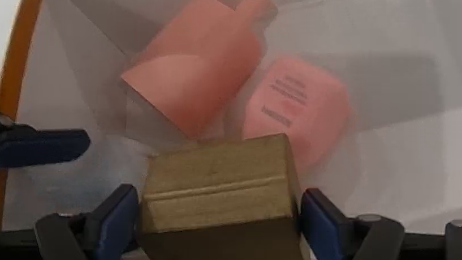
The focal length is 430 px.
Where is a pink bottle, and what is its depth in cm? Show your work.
Location: (301, 101)
Endpoints: (256, 87), (338, 137)
Span in the image = √((338 − 256)² + (137 − 87)²) = 96 px
Actual span ≈ 4.8 cm
Depth = focal length × actual span ÷ span in the image = 430 × 4.8 ÷ 96 = 21.5 cm
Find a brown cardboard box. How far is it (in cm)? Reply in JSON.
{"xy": [219, 206], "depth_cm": 13.5}
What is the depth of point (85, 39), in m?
0.260
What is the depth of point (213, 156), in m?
0.151
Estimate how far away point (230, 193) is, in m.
0.138
